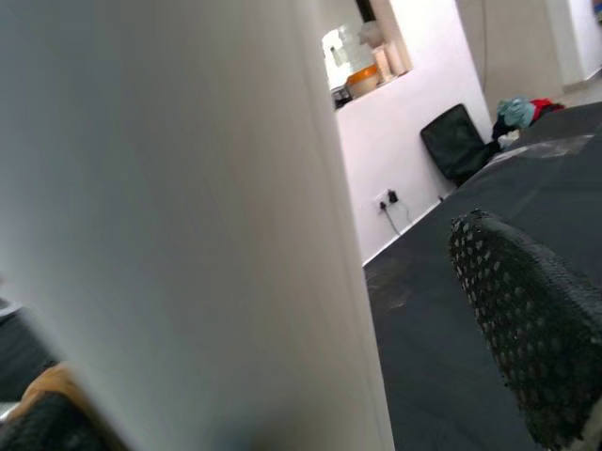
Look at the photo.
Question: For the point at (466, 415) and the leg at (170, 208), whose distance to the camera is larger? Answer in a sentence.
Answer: The point at (466, 415) is the more distant one.

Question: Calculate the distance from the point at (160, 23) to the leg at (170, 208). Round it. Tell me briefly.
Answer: Just about 2 cm.

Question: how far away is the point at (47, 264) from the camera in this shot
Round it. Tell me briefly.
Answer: Roughly 5 cm.

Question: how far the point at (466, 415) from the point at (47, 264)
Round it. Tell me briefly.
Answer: About 31 cm, straight-line.

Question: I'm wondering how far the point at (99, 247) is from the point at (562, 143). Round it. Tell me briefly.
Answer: Around 76 cm.

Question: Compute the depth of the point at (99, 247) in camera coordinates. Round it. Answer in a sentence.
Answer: I'd estimate 5 cm.

